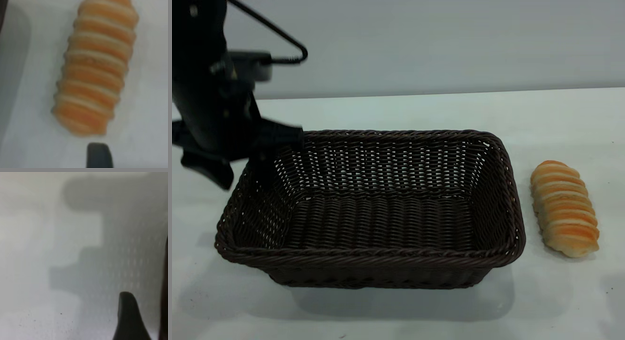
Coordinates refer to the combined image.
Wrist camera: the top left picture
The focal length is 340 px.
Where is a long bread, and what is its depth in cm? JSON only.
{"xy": [98, 61], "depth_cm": 31.6}
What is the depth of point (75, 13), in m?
0.376
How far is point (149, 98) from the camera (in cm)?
34.1
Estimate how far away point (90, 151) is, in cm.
11.8
